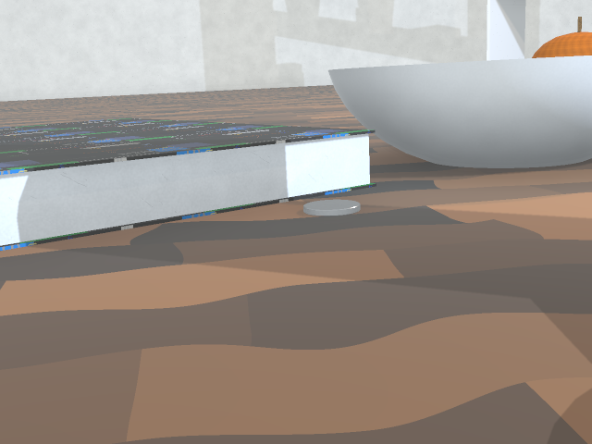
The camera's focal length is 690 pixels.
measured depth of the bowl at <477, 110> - 10 in.
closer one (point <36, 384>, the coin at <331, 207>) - Point <36, 384>.
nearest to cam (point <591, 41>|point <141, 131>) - Point <141, 131>.
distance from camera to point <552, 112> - 10 in.
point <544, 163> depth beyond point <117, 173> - 3 in.
